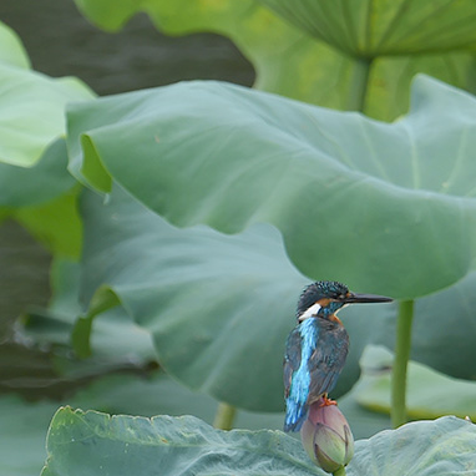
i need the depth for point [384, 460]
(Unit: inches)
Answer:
75.0 in
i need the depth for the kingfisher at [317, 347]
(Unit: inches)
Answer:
70.2 in
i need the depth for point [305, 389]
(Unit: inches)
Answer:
69.2 in
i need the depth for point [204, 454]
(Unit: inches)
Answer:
72.9 in
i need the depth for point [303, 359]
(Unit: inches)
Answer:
70.0 in
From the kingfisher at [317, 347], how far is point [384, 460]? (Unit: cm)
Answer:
16.2 cm
